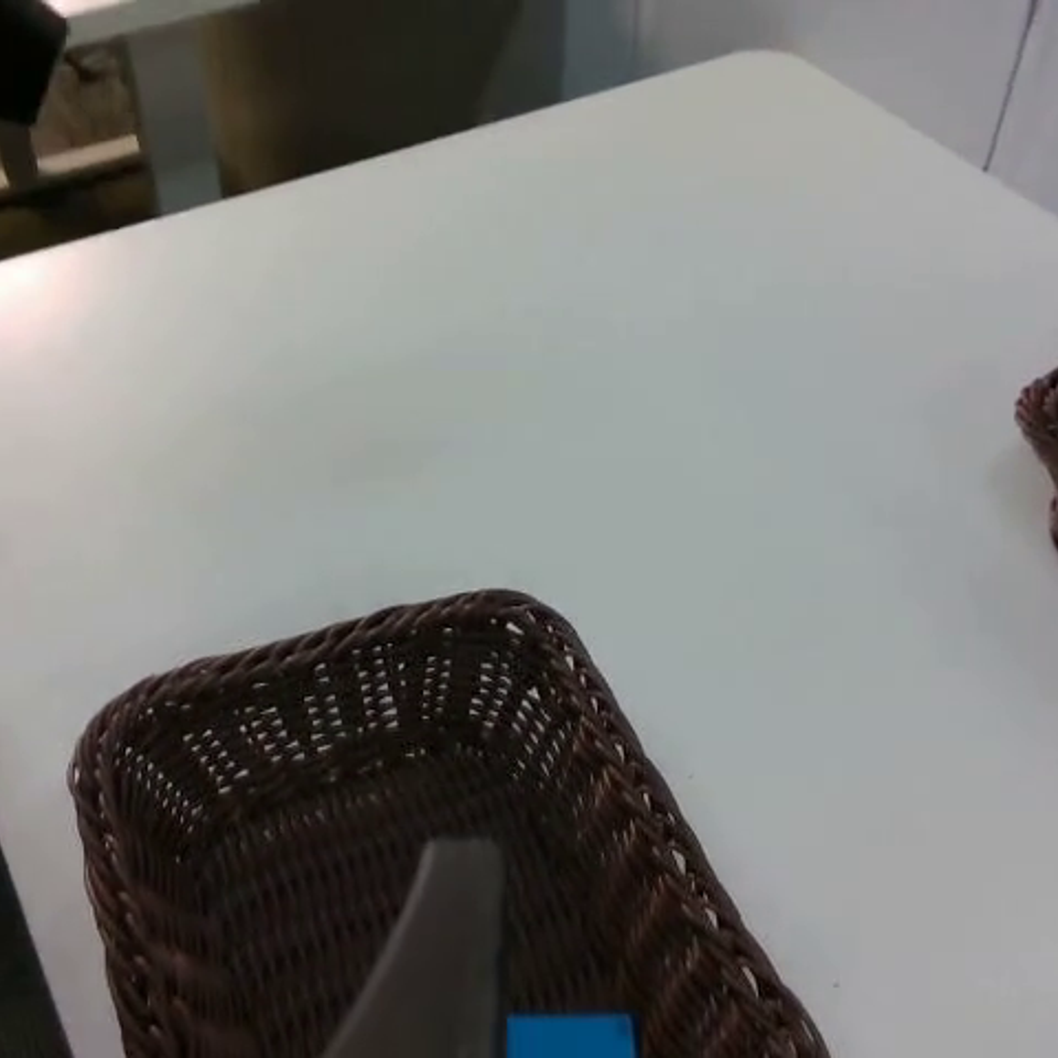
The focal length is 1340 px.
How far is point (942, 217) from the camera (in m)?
0.837
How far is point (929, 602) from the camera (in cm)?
60.8
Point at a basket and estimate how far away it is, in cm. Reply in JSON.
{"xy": [263, 792], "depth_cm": 52.2}
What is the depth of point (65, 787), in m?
0.544
